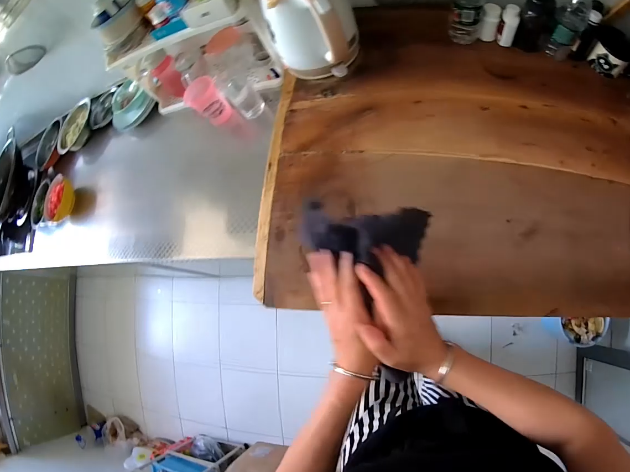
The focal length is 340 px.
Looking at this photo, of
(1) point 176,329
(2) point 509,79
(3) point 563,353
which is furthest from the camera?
(1) point 176,329

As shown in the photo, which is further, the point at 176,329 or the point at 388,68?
the point at 176,329

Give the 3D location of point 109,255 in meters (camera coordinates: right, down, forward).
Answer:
(-1.129, 0.059, 1.593)

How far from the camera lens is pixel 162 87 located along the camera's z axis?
786 mm

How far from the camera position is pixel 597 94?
19.50 inches

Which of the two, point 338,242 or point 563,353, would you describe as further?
point 563,353

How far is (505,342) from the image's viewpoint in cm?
112.0

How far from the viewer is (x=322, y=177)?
0.61 metres

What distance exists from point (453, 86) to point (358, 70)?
198mm

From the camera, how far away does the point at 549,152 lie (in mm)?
506

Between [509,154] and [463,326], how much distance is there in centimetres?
128.5

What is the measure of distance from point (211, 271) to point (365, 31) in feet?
3.86

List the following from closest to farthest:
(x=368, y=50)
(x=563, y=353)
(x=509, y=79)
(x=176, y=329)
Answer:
(x=509, y=79)
(x=368, y=50)
(x=563, y=353)
(x=176, y=329)

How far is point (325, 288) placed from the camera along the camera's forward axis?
0.40m

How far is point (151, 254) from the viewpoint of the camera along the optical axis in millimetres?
1569

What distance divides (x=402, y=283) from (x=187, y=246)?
1.39 meters

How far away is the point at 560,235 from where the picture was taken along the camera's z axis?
476 mm

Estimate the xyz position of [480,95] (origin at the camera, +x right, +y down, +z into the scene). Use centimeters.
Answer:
(29.9, -28.6, 56.5)

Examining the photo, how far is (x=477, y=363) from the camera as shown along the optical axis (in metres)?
0.34

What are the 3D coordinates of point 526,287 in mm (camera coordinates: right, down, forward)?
(345, 81, 478)

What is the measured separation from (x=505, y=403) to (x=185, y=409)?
1.58 metres

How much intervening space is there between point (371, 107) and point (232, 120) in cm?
34.8

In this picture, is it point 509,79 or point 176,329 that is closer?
point 509,79
